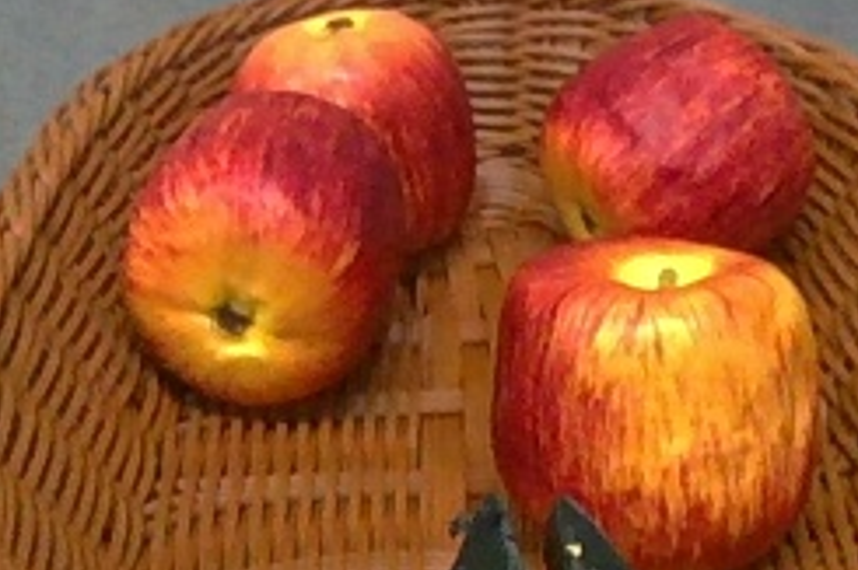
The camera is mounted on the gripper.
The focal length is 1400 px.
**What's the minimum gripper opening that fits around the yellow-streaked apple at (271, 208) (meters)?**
Just about 0.065 m.

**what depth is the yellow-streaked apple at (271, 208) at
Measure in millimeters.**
I'd estimate 312 mm.

